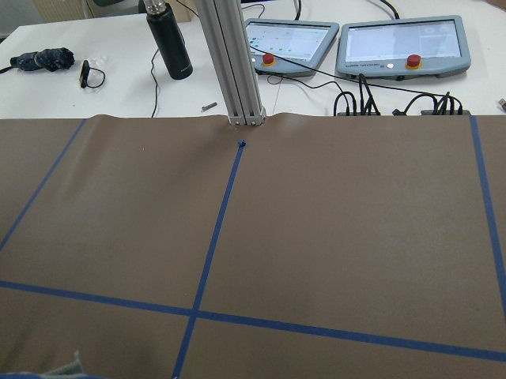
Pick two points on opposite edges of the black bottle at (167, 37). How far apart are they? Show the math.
Real size ≈ 7.0 cm
Edge pixels: (156, 42), (180, 33)
Size in pixels = sqrt((180 - 156)^2 + (42 - 33)^2) = 26 px
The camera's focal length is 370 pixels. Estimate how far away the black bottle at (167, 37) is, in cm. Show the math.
Depth = focal length * real size / size in pixels = 370 * 7.0 / 26 = 99.6 cm
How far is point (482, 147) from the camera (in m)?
0.59
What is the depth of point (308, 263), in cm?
52.6
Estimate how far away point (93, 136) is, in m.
0.80
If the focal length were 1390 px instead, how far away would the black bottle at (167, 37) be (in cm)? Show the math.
Depth = focal length * real size / size in pixels = 1390 * 7.0 / 26 = 374.2 cm
